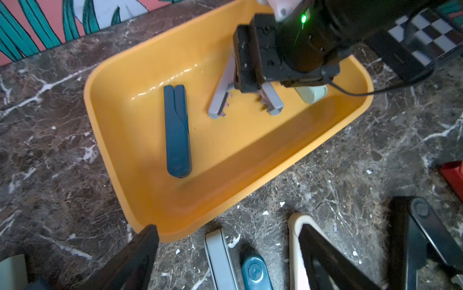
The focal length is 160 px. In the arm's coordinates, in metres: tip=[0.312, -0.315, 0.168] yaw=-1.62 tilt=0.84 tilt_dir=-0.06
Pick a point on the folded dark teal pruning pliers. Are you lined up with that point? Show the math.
Folded dark teal pruning pliers: at (176, 131)
Going straight down, the gripper lands at: (225, 217)
Gap right in the picture ≈ -0.075 m
Gap up in the picture ≈ 0.113 m
Picture right, in the arm's axes = (cos(yaw), sin(yaw)) = (cos(-1.62), sin(-1.62)) = (-0.049, -0.999)
Picture up, in the arm's axes = (-sin(yaw), cos(yaw)) = (0.999, -0.049)
Move = gap right × picture right + gap up × picture up = -0.075 × (-0.049, -0.999) + 0.113 × (0.999, -0.049) = (0.117, 0.069) m
Goal = tip + move = (0.312, -0.315) + (0.117, 0.069) = (0.429, -0.246) m
Distance to move = √(0.117² + 0.069²) = 0.136 m
Lined up (within 0.02 m)? 0.136 ≥ 0.02, so no
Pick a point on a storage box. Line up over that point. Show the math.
Storage box: at (100, 131)
Going straight down, the gripper lands at: (225, 217)
Gap right in the picture ≈ -0.154 m
Gap up in the picture ≈ 0.095 m
Picture right, in the arm's axes = (cos(yaw), sin(yaw)) = (cos(-1.62), sin(-1.62)) = (-0.049, -0.999)
Picture up, in the arm's axes = (-sin(yaw), cos(yaw)) = (0.999, -0.049)
Move = gap right × picture right + gap up × picture up = -0.154 × (-0.049, -0.999) + 0.095 × (0.999, -0.049) = (0.102, 0.149) m
Goal = tip + move = (0.312, -0.315) + (0.102, 0.149) = (0.414, -0.166) m
Distance to move = √(0.102² + 0.149²) = 0.181 m
Lined up to begin with (within 0.02 m)? 0.181 ≥ 0.02, so no
